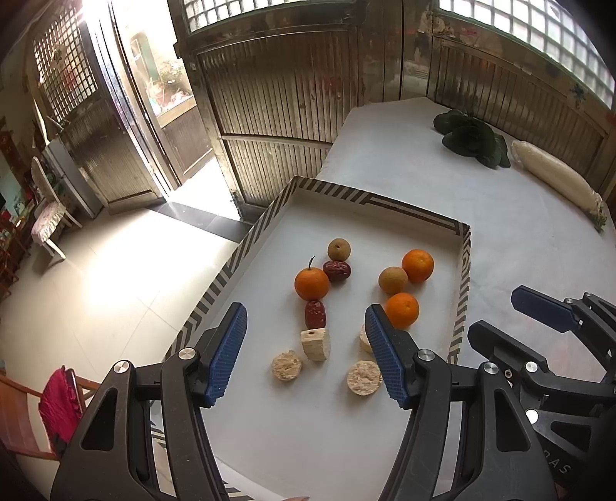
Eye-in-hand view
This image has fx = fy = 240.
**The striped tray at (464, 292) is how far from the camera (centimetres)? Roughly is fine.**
18 centimetres

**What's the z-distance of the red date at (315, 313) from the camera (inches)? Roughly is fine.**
8 inches

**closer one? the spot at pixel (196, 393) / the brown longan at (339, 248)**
the spot at pixel (196, 393)

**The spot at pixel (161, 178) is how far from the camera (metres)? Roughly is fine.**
1.55 metres

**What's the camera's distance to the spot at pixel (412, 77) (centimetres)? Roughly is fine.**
46 centimetres

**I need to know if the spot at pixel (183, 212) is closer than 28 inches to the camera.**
no

